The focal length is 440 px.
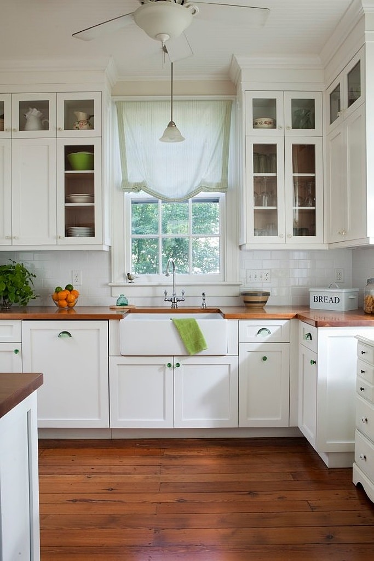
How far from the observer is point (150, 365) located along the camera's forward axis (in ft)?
9.64

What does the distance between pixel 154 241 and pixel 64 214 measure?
764 mm

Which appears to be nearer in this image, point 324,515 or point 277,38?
point 324,515

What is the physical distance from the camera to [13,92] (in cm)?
324

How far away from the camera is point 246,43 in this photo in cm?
299

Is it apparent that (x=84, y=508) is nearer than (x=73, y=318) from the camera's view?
Yes

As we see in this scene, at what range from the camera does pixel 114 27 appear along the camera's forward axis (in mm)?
2143

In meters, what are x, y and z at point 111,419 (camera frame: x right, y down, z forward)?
(-0.51, 0.94, 2.97)

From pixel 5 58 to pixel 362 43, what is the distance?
7.92ft

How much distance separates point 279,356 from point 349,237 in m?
0.90

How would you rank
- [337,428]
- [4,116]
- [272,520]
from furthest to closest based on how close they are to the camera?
1. [4,116]
2. [337,428]
3. [272,520]

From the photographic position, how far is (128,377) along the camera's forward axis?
295cm

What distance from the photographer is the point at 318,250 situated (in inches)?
139

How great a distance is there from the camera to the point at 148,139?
3502 mm

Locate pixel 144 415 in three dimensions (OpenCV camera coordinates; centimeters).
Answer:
(-29, 91, 296)

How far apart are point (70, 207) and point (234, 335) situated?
1.53 metres

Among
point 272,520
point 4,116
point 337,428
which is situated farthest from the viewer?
point 4,116

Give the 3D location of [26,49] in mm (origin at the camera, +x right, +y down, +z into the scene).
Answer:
(-1113, -1599, 3033)

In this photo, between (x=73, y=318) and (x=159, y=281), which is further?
(x=159, y=281)

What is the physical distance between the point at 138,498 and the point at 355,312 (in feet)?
5.92

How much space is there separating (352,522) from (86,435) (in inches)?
71.0

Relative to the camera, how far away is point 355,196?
107 inches

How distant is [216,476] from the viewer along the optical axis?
8.25 feet
